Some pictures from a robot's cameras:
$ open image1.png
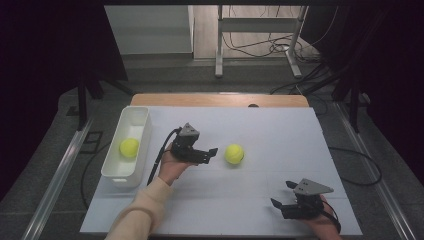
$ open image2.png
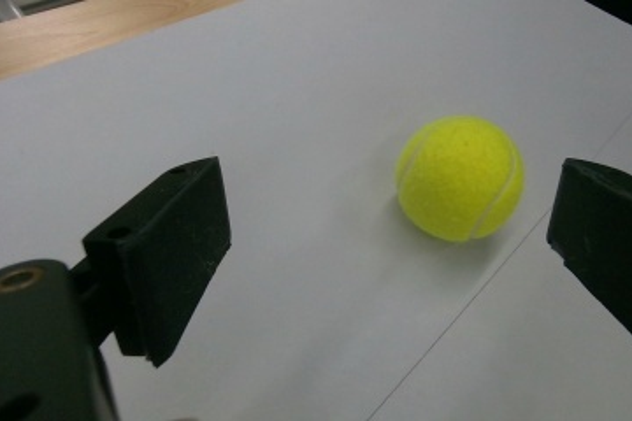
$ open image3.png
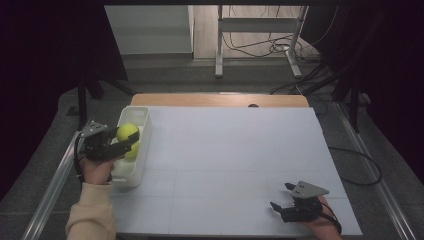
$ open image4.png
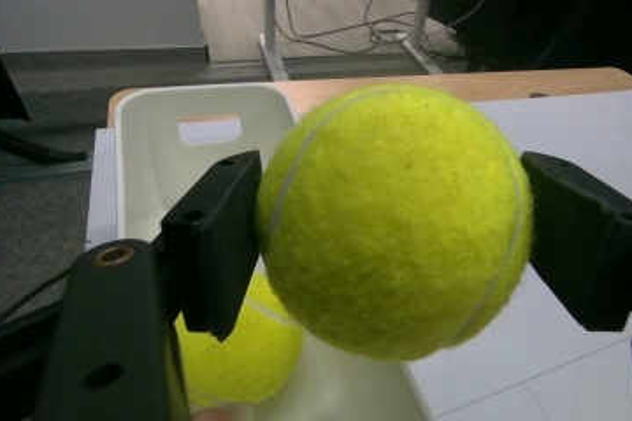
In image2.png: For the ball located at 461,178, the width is 0.063 meters.
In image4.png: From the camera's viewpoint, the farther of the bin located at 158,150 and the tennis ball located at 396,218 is the bin.
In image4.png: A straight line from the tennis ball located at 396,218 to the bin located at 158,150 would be 0.239 meters long.
